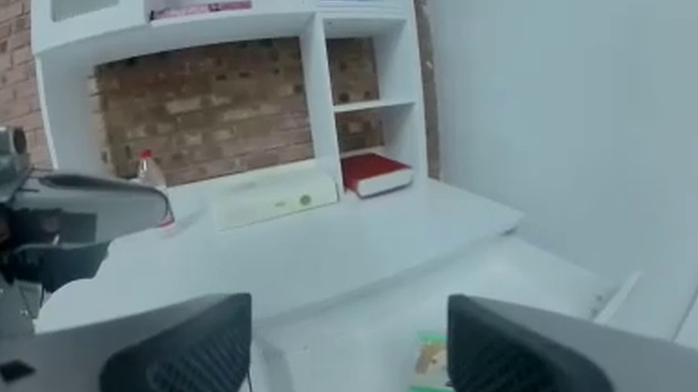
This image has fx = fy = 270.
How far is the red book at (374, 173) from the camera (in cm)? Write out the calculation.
True size ≈ 18.8 cm
Opposite edges: (343, 180), (407, 167)
Apparent size = √((407 - 343)² + (180 - 167)²) = 65 px
Depth = focal length · true size / apparent size = 270 · 18.8 / 65 = 78.1 cm
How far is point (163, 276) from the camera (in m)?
0.478
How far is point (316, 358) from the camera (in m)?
0.406
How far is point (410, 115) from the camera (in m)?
0.833
